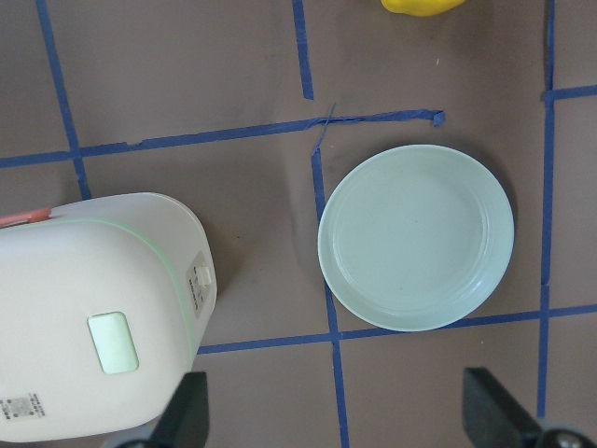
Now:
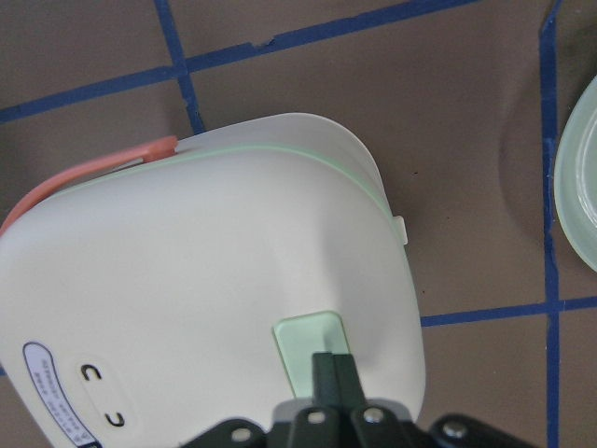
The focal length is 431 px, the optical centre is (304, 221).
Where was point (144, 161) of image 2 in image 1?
[28, 221]
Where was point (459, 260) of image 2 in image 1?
[269, 300]
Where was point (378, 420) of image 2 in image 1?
on the gripper
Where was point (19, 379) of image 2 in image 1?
out of view
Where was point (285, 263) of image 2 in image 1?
[94, 284]
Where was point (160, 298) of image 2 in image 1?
[22, 301]
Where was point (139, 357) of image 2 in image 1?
[6, 337]
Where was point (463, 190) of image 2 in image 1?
[269, 251]
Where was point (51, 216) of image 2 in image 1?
out of view
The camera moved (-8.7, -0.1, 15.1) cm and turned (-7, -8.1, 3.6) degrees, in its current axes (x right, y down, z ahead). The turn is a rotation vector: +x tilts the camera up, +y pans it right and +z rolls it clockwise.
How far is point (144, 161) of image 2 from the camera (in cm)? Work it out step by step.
Same point in image 1: (28, 221)
Lens distortion: small
Corrected for the turn = (28, 221) rotated by (7, 8.1, -3.6) degrees = (105, 184)
Parallax in x = 105 − 144 = -39 px
Pixels from centre = 105 − 304 = -199 px
Depth = (focal length × move right − pixels from centre × move ahead) ÷ parallax = (431 × (-8.7) − (-199) × 15.1) ÷ (-39) = (-3749.7 − (-3004.9)) ÷ (-39) = -744.8 ÷ (-39) = 19.1 cm
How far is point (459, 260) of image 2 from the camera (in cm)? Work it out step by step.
Same point in image 1: (269, 300)
Lens distortion: small
Corrected for the turn = (269, 300) rotated by (7, 8.1, -3.6) degrees = (333, 247)
Parallax in x = 333 − 459 = -126 px
Pixels from centre = 333 − 304 = 29 px
Depth = (focal length × move right − pixels from centre × move ahead) ÷ parallax = (431 × (-8.7) − 29 × 15.1) ÷ (-126) = (-3749.7 − 437.9) ÷ (-126) = -4187.6 ÷ (-126) = 33.2 cm
